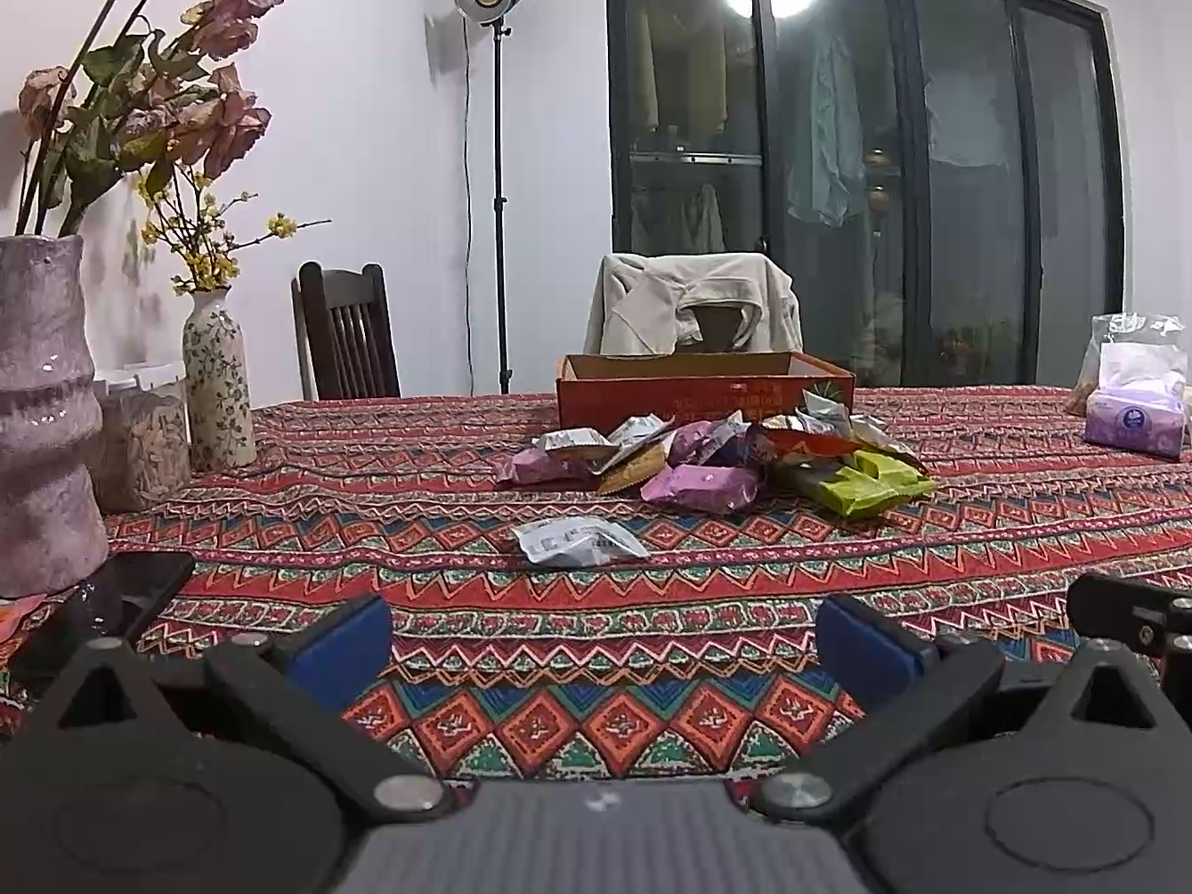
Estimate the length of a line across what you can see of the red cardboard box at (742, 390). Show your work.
Physical span ≈ 32.7 cm
Edges: (557, 394), (853, 389)
Span in the image = √((853 − 557)² + (394 − 389)²) = 296 px
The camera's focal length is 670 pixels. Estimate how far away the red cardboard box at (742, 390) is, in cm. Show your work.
Depth = focal length × physical span / span in the image = 670 × 32.7 / 296 = 74.0 cm
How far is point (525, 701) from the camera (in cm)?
27.5
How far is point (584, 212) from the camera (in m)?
2.15
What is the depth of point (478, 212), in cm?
205.5
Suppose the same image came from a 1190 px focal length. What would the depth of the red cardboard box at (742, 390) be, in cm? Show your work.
Depth = focal length × physical span / span in the image = 1190 × 32.7 / 296 = 131.5 cm
